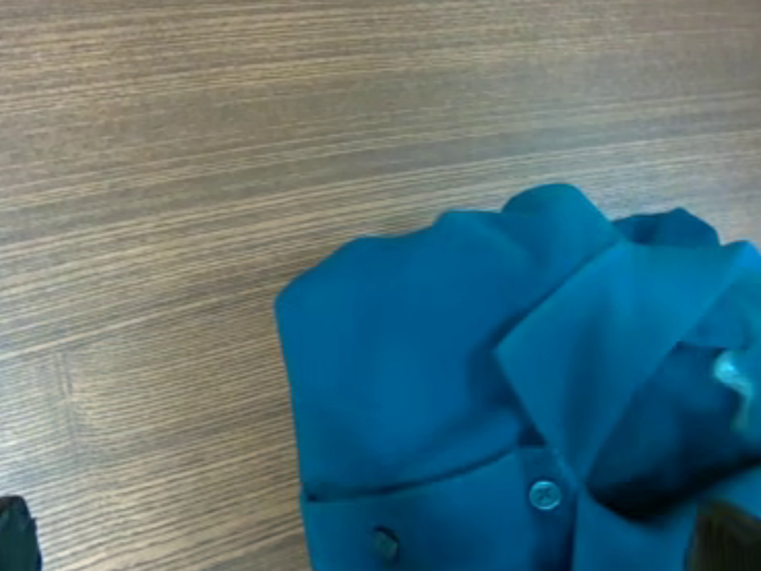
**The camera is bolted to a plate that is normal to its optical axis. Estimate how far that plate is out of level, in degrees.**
22

